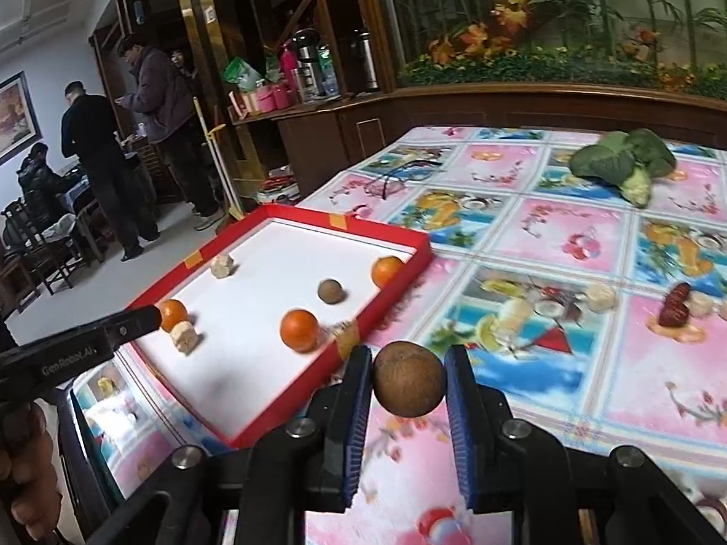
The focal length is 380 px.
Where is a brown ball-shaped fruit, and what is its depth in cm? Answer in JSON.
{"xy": [407, 374], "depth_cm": 10.4}
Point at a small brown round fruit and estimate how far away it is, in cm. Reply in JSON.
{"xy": [329, 291], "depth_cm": 33.0}
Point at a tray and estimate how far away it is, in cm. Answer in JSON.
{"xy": [240, 383], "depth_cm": 27.1}
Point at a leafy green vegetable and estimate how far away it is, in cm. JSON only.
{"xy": [646, 144], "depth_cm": 37.8}
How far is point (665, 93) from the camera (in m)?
0.91
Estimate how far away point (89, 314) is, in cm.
197.5
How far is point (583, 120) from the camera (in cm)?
110.0
